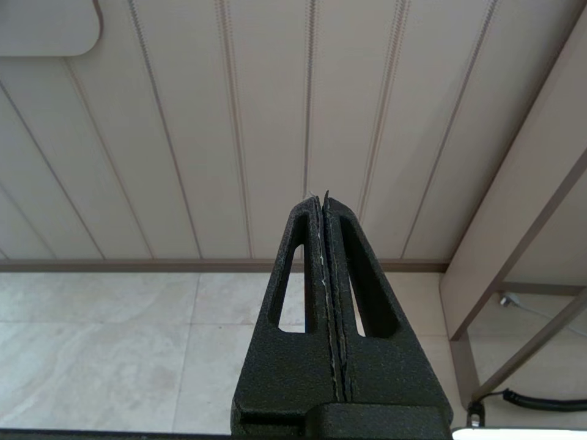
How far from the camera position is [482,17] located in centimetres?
52.7

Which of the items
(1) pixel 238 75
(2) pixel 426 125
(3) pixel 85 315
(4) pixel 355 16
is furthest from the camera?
(3) pixel 85 315

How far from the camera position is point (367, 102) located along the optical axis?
0.619 metres

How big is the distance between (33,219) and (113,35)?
1.524 feet

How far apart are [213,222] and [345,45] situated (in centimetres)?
43.7

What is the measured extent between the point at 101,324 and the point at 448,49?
0.832 meters

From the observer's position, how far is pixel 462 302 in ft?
2.669

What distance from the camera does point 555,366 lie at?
0.818 meters

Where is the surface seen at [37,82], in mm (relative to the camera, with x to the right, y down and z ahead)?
(-376, -202, 575)

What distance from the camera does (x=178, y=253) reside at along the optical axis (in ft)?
2.959

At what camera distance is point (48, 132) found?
0.639m

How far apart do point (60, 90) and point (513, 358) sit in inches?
32.16

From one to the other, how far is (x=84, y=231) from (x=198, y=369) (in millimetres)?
375

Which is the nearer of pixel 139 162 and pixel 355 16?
pixel 355 16

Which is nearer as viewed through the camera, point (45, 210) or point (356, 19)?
point (356, 19)

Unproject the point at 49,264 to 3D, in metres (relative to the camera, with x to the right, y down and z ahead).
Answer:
(-0.573, 0.105, 0.917)

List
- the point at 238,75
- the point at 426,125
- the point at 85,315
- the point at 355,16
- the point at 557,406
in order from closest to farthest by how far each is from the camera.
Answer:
the point at 355,16, the point at 238,75, the point at 426,125, the point at 557,406, the point at 85,315

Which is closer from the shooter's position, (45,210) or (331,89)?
(331,89)

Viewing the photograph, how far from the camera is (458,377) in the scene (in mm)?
802

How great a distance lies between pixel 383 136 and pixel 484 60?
180 mm

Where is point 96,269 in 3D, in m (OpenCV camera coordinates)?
(-0.464, 0.117, 0.922)

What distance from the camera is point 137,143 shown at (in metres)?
0.665

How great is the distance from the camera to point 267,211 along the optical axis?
31.46 inches
